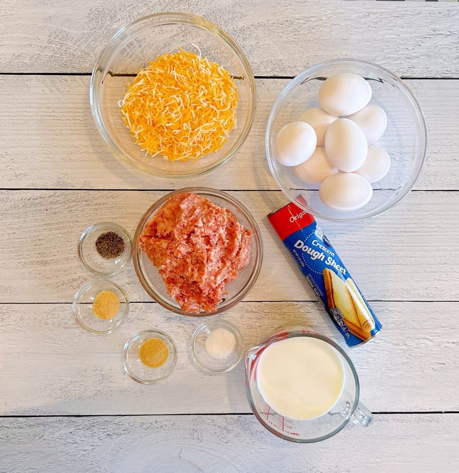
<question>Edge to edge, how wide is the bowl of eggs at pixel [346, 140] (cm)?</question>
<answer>18.9 cm.</answer>
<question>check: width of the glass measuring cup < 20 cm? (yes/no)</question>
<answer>Yes.</answer>
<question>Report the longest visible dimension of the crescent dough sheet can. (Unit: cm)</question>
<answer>18.7 cm.</answer>
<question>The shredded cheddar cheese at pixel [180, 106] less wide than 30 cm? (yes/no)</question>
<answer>Yes.</answer>
